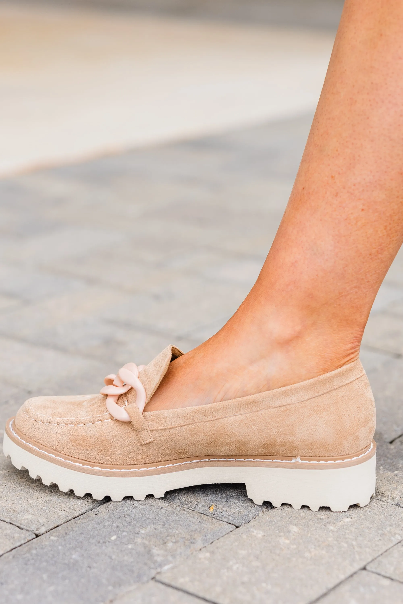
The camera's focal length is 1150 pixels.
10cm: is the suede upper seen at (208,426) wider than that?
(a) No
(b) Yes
a
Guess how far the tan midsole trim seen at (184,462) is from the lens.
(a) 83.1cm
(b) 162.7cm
a
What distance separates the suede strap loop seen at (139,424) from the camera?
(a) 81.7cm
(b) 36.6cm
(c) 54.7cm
a
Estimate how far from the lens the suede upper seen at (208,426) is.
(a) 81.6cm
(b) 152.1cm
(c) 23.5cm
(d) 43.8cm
a
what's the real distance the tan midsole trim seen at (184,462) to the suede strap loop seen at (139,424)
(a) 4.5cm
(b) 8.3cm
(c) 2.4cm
a
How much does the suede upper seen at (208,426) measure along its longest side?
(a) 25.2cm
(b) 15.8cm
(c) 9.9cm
a
